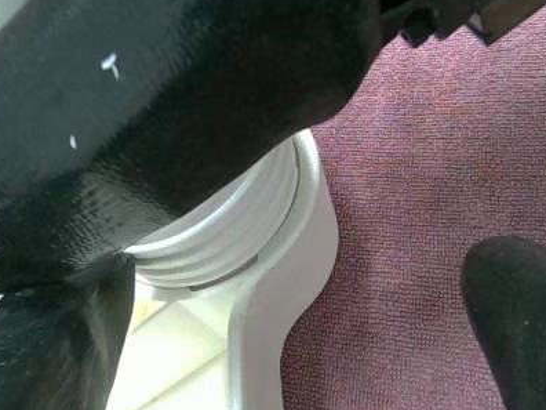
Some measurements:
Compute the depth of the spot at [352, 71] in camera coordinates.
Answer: Approx. 5.9 cm.
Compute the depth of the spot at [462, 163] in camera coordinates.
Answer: Approx. 16.1 cm.
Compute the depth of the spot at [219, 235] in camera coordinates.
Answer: Approx. 10.7 cm.
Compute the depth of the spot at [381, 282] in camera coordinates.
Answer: Approx. 15.3 cm.
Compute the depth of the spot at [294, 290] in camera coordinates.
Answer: Approx. 13.2 cm.
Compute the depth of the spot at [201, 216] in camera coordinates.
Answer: Approx. 10.5 cm.
